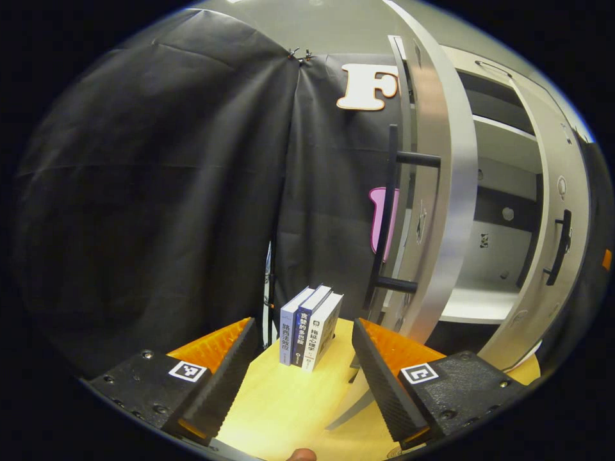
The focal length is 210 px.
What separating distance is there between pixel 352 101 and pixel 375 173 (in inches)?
12.66

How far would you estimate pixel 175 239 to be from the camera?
1.286 feet

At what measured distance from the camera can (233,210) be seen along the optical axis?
513mm

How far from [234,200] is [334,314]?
42.3 centimetres

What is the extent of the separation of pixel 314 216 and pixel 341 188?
14.1 cm

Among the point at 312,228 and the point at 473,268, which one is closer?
the point at 473,268

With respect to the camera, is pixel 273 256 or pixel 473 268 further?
pixel 273 256

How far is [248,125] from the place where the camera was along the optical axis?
490 mm

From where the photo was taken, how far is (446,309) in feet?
0.998

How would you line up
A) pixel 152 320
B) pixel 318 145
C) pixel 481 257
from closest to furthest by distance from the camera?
pixel 152 320
pixel 481 257
pixel 318 145

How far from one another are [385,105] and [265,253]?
2.303ft

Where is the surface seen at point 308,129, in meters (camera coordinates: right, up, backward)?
(0.003, 0.420, -0.667)

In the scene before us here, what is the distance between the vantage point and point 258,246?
613 mm

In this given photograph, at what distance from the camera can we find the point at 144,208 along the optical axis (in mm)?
326

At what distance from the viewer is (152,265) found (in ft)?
1.157

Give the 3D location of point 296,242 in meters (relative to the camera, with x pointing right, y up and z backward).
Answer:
(-0.036, -0.049, -0.700)

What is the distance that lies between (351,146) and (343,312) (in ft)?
2.237

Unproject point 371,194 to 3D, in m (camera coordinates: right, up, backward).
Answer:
(0.201, 0.126, -0.608)

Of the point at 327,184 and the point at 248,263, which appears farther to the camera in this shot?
the point at 327,184

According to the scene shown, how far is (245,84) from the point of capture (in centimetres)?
44.3

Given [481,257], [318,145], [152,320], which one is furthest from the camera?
[318,145]

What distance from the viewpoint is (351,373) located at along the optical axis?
16.72 inches

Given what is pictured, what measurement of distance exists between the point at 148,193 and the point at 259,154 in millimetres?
338
